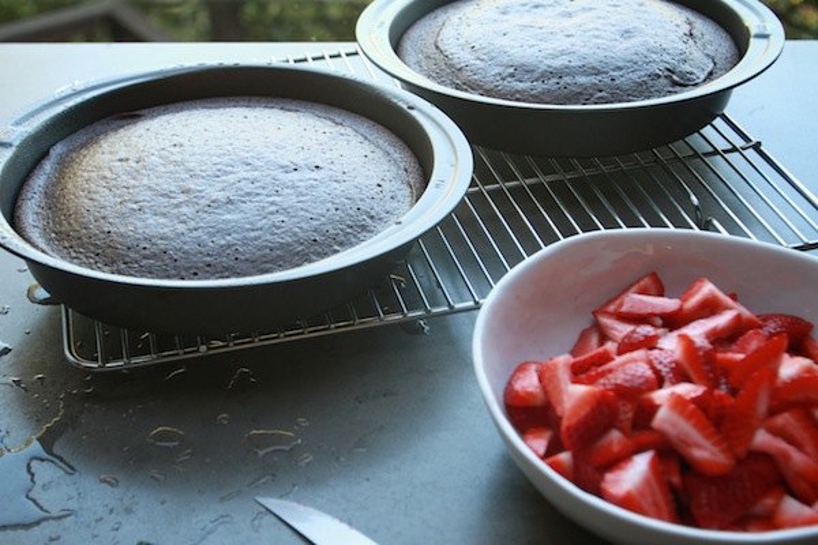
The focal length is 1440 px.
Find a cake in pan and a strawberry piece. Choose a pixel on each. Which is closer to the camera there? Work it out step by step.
Cake in pan: pixel (218, 187), depth ≈ 72.8 cm
Strawberry piece: pixel (730, 491), depth ≈ 56.7 cm
Comparison: 56.7 < 72.8
Answer: strawberry piece
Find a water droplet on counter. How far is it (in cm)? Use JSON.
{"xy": [270, 440], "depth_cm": 65.9}
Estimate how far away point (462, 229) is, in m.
0.796
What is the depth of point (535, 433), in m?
0.601
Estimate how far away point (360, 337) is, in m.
0.720
